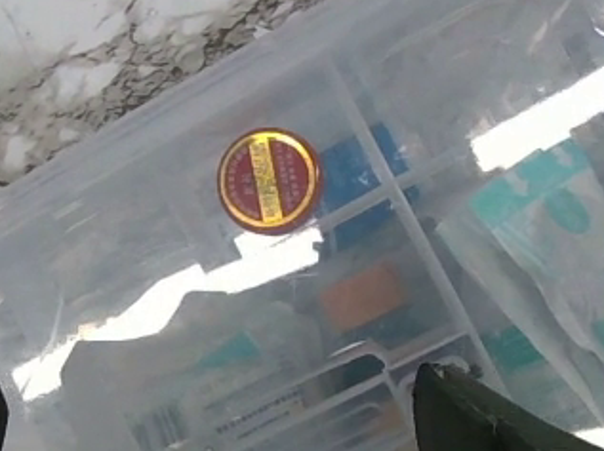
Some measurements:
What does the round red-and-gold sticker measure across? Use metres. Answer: The estimated width of the round red-and-gold sticker is 0.023 meters.
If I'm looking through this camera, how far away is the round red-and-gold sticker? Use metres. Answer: The range from the camera to the round red-and-gold sticker is 0.165 meters.
